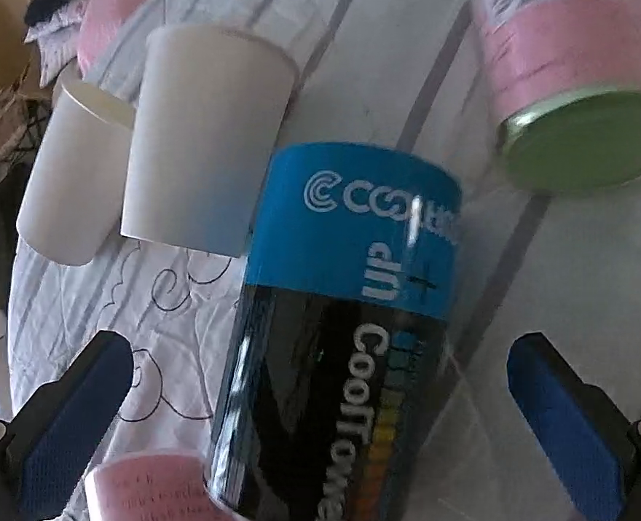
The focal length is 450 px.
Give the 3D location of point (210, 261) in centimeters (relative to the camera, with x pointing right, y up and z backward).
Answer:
(-5.1, -0.1, -20.6)

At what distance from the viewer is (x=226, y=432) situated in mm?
115

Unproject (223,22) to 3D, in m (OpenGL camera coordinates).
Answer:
(-0.060, 0.146, -0.246)

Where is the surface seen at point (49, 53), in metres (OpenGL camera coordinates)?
(-0.799, 0.583, -1.037)

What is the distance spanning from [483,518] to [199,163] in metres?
0.16

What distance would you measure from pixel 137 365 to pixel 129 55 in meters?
0.23

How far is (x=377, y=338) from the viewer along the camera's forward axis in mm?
109

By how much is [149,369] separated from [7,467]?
0.15m

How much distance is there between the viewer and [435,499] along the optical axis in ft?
0.45

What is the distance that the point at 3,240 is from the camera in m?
1.42

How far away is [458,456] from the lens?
0.14m

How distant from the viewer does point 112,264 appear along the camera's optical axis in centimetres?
23.7

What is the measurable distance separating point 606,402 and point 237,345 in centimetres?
9.3

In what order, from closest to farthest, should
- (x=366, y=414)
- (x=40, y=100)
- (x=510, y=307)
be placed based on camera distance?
(x=366, y=414), (x=510, y=307), (x=40, y=100)

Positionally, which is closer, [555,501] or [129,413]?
[555,501]

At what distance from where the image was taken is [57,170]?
199 millimetres

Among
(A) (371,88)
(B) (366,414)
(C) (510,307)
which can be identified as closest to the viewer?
(B) (366,414)

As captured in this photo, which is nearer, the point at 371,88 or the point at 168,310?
the point at 371,88

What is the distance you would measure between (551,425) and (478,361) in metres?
0.06

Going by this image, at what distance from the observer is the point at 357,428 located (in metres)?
0.11

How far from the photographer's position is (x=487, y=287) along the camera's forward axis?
14.8 centimetres

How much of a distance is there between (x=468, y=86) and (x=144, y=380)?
20.2 centimetres

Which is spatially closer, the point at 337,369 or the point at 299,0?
the point at 337,369
